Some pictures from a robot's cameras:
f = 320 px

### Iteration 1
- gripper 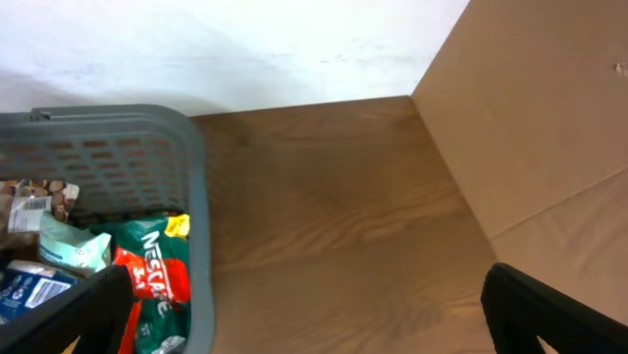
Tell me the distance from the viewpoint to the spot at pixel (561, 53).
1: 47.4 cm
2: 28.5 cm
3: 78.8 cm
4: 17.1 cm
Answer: 1
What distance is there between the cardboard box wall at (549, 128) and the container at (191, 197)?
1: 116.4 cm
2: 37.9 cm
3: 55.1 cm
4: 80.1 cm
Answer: 3
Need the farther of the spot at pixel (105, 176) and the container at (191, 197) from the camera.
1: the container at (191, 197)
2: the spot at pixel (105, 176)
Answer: 2
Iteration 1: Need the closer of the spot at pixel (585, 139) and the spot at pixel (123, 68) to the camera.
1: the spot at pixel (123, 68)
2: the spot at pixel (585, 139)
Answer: 2

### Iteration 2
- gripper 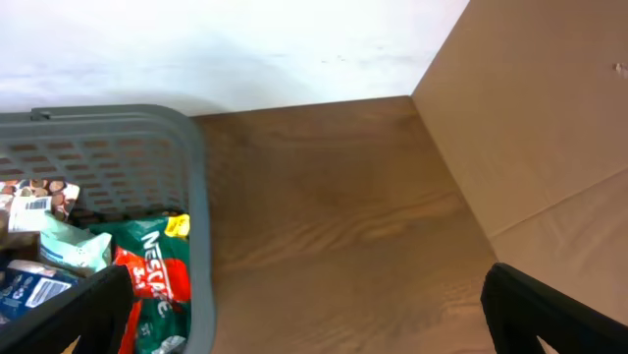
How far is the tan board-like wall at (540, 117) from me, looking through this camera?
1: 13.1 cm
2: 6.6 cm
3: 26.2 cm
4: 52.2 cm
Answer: 4

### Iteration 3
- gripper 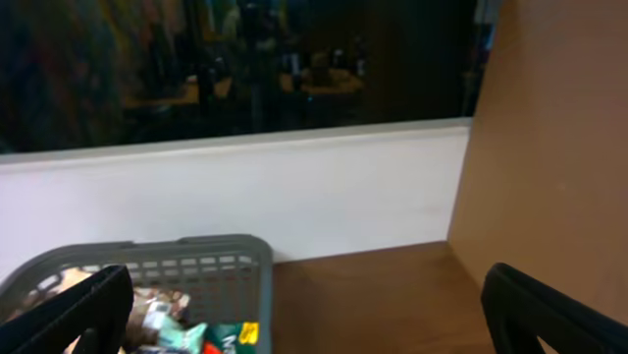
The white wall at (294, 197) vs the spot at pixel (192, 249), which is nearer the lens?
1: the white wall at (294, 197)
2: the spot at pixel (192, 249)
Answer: 2
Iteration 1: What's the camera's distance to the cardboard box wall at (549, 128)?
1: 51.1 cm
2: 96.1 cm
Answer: 1
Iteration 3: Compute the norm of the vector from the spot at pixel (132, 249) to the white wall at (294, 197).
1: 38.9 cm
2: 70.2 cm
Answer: 1
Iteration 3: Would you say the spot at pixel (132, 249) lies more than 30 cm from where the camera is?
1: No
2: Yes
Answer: 2
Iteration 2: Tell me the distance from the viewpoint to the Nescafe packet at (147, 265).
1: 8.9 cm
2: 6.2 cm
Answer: 1
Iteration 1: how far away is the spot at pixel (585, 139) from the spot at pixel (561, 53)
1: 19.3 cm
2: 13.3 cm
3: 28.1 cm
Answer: 2
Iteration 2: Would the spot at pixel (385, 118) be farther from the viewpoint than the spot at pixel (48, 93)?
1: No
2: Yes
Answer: 2
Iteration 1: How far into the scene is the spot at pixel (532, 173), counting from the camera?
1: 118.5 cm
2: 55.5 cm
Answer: 2
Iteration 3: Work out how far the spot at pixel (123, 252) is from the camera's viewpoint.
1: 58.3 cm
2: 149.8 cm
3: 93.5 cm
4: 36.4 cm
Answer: 1
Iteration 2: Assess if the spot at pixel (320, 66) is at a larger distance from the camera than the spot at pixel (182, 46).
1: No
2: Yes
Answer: 2
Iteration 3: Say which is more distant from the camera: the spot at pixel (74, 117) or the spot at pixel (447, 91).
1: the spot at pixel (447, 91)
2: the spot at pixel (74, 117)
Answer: 1
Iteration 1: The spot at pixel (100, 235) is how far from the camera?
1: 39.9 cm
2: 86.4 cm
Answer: 1
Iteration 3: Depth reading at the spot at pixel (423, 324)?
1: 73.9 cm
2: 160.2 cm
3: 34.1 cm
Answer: 1
